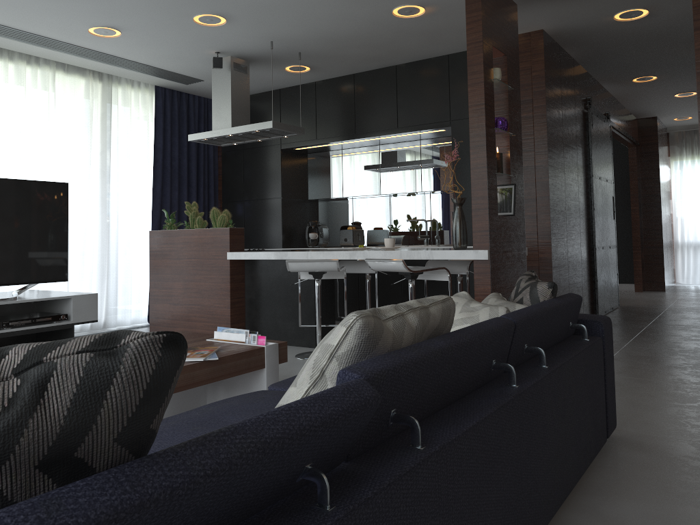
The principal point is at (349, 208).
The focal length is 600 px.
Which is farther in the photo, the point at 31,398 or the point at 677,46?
the point at 677,46

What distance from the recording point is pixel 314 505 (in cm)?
90

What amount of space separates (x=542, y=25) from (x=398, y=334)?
4291mm

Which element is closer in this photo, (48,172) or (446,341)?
(446,341)

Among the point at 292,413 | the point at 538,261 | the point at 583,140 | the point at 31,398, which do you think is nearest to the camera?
the point at 31,398

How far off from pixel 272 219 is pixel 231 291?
6.07ft

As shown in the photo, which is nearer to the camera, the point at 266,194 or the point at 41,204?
the point at 41,204

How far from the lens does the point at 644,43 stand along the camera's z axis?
5.44 meters

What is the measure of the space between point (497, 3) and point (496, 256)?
5.63 ft

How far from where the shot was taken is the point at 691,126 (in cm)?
962

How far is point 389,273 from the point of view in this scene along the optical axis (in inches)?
233

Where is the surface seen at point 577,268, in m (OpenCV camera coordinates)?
(2.12, 0.56, 5.60)

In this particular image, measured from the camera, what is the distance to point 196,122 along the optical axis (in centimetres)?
700

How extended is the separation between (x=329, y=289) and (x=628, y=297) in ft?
16.6

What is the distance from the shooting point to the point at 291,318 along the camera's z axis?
15.9 ft

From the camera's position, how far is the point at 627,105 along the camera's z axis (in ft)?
26.4

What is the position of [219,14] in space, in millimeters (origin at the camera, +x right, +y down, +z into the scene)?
(-976, -1459, 4527)

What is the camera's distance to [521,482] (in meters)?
1.52

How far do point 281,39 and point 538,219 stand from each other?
8.60 feet

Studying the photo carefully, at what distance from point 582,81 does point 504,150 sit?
2.49 meters

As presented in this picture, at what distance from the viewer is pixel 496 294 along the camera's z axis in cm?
242

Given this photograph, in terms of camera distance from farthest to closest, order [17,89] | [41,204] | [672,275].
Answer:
[672,275]
[17,89]
[41,204]

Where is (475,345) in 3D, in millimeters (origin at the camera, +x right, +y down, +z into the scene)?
(309, 337, 1486)
